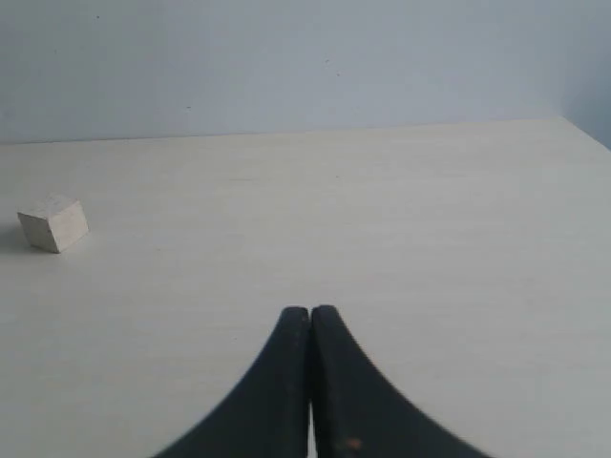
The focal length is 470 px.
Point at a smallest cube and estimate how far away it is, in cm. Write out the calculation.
Location: (53, 224)
Opposite edges: (45, 199), (64, 250)
Span in the image = √((64 - 45)² + (250 - 199)²) = 54 px
True span ≈ 5.1 cm
Depth = focal length × true span / span in the image = 470 × 5.1 / 54 = 44.4 cm
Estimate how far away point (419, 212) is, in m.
0.499
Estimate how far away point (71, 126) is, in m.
0.664
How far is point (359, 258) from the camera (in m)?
0.436
